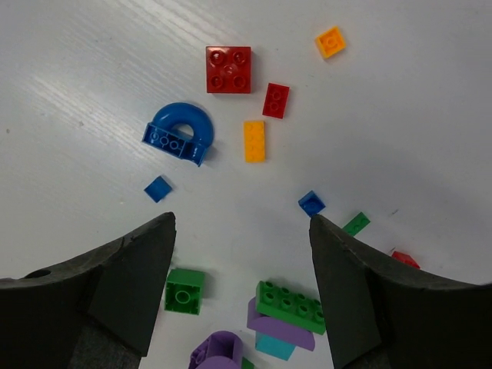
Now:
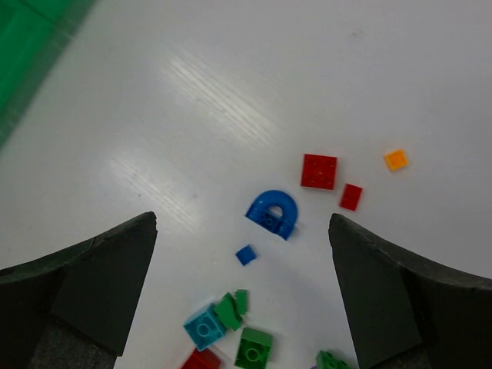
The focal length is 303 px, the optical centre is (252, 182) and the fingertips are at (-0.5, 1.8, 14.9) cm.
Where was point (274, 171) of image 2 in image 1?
[172, 76]
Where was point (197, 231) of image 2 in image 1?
[93, 166]
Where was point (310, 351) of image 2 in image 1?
[250, 282]
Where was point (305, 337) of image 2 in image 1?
[242, 269]
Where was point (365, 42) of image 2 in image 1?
out of view
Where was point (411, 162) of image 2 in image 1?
[350, 43]
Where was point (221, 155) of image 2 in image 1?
[99, 63]
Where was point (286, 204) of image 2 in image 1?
[196, 119]
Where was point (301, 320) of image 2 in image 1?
[236, 253]
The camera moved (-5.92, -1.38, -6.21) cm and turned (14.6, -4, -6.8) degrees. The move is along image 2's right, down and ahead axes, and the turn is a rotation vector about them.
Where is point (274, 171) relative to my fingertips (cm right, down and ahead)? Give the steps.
In image 1: (172, 76)
Lens distortion: small
Corrected for the turn = (172, 76) rotated by (-14.6, 4, 6.8) degrees = (206, 151)
Parallax in x = 206 - 274 = -68 px
Pixels from centre = 206 - 252 = -46 px
Depth = (focal length * move right - pixels from centre * move ahead) / parallax = (303 * (-5.92) - (-46) * (-6.21)) / (-68) = (-1793.76 - 285.66) / (-68) = -2079.42 / (-68) = 30.6 cm
Right of the camera = (x - centre x) * depth / focal length = (274 - 252) * 30.6 / 303 = 2.2 cm
Down from the camera = (y - centre y) * depth / focal length = (171 - 182) * 30.6 / 303 = -1.1 cm
From the fingertips = (right, down, depth) - fingertips = (2.2, -1.1, 30.6) - (-0.5, 1.8, 14.9) = (2.7, -2.9, 15.7) cm
Between the fingers? no
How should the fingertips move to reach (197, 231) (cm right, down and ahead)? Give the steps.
In image 1: (93, 166)
Lens distortion: small
Corrected for the turn = (93, 166) rotated by (-14.6, 4, 6.8) degrees = (116, 226)
Parallax in x = 116 - 197 = -81 px
Pixels from centre = 116 - 252 = -136 px
Depth = (focal length * move right - pixels from centre * move ahead) / parallax = (303 * (-5.92) - (-136) * (-6.21)) / (-81) = (-1793.76 - 844.56) / (-81) = -2638.32 / (-81) = 32.6 cm
Right of the camera = (x - centre x) * depth / focal length = (197 - 252) * 32.6 / 303 = -5.9 cm
Down from the camera = (y - centre y) * depth / focal length = (231 - 182) * 32.6 / 303 = 5.3 cm
From the fingertips = (right, down, depth) - fingertips = (-5.9, 5.3, 32.6) - (-0.5, 1.8, 14.9) = (-5.4, 3.5, 17.7) cm
Between the fingers? no
